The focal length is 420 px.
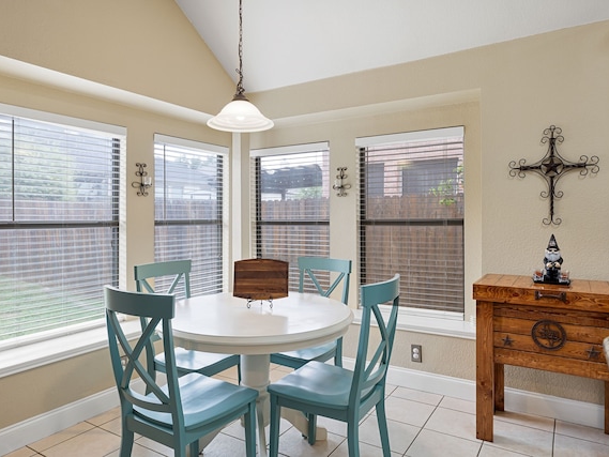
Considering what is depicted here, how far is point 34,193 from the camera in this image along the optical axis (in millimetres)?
2738

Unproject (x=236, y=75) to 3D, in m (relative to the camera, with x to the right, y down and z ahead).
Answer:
(-0.60, -1.35, 3.70)

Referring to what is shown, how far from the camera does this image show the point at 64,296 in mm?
2933

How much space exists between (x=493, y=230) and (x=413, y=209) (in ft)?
2.51

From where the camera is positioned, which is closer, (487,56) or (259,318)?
(259,318)

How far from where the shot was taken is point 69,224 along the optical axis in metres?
2.93

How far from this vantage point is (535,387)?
8.95ft

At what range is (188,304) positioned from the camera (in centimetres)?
240

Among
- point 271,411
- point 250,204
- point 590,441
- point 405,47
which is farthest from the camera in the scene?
point 250,204

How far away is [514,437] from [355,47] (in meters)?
2.79

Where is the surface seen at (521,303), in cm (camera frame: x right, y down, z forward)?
(120, 41, 231)

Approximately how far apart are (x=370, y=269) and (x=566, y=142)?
175cm

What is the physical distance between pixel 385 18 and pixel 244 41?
1.16m

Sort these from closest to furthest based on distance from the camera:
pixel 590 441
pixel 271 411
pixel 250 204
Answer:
pixel 271 411, pixel 590 441, pixel 250 204

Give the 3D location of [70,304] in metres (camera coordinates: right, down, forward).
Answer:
(-1.65, 0.54, 2.97)

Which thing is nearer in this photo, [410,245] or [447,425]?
[447,425]

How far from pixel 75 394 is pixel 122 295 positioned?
146 centimetres

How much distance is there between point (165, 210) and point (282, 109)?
52.3 inches

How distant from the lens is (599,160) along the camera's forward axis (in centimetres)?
251

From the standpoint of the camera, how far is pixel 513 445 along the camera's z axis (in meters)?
2.38

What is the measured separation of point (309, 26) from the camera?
308 centimetres

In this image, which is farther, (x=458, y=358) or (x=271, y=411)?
(x=458, y=358)

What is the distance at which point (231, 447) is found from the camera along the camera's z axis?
2.40 m
